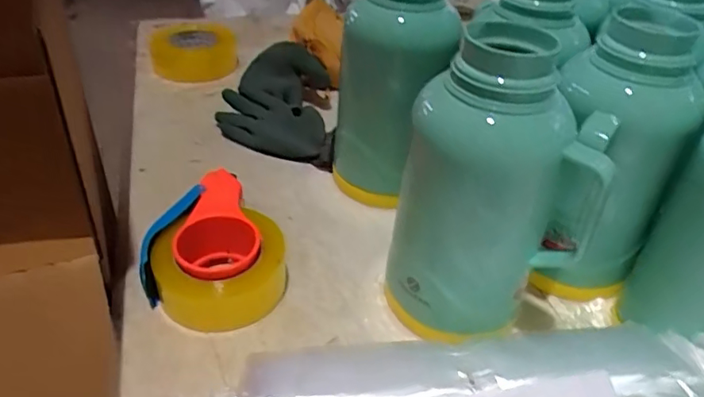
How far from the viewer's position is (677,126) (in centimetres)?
46.6

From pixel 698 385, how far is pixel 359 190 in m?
0.384

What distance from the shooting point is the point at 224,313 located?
0.506 metres

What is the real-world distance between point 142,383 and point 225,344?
0.073 m

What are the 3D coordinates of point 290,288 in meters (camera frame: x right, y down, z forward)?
(-0.060, 0.088, 0.537)

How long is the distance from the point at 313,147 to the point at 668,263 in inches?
16.64

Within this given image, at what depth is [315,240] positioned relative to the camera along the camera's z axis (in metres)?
0.592

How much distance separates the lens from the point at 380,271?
557 mm

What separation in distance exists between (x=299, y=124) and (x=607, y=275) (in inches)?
17.26

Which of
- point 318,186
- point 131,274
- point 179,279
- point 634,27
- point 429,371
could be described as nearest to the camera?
point 429,371

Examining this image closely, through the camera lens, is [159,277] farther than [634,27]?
Yes

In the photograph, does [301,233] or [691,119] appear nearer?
[691,119]

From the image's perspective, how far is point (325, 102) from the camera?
2.746ft

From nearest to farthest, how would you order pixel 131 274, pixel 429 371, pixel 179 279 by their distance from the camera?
pixel 429 371 → pixel 179 279 → pixel 131 274

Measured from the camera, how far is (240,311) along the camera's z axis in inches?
19.87

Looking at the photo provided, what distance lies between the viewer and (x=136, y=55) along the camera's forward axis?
1.045m

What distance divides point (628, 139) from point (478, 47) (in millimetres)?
184

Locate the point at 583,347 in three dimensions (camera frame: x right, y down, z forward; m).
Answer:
(0.182, 0.117, 0.429)

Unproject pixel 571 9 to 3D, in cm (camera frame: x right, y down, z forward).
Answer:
(22.1, -19.1, 54.9)

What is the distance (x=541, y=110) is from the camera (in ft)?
1.322

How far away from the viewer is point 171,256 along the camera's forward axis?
1.628ft

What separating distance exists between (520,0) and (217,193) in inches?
14.14

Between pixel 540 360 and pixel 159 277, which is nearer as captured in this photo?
pixel 540 360
